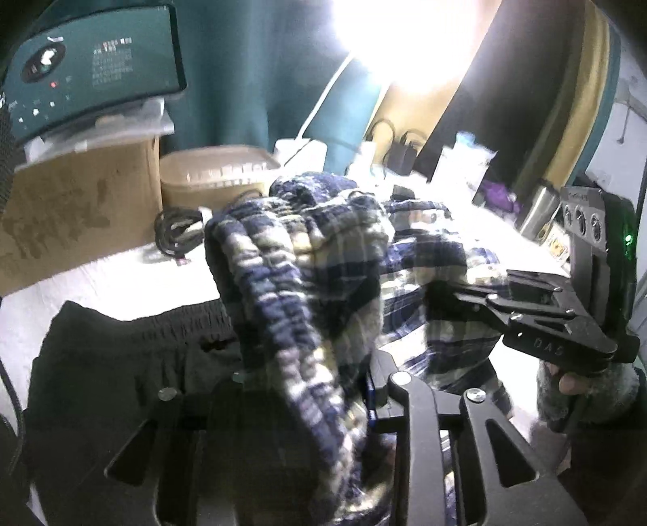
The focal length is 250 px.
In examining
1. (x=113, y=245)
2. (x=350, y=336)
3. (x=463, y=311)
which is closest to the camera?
(x=350, y=336)

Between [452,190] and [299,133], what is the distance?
0.37m

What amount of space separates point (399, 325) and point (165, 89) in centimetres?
30.6

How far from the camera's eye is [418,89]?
365 millimetres

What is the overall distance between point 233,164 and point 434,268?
10.76 inches

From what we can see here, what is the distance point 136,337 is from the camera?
13.6cm

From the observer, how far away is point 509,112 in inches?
18.73

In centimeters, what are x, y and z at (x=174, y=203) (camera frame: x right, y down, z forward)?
(-16.5, -7.1, 23.7)

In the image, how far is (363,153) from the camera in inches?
17.31

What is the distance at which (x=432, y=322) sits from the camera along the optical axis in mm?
153

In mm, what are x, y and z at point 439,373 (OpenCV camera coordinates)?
(83, 75, 150)

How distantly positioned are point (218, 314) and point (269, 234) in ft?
0.41

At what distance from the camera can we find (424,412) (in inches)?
2.47

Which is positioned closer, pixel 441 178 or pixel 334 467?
pixel 334 467

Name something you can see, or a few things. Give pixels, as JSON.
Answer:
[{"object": "screen", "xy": [93, 65]}, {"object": "cardboard box", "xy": [73, 211]}]

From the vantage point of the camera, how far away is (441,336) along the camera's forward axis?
15.1 cm

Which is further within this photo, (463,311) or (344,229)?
(463,311)

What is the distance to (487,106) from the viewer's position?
452 mm
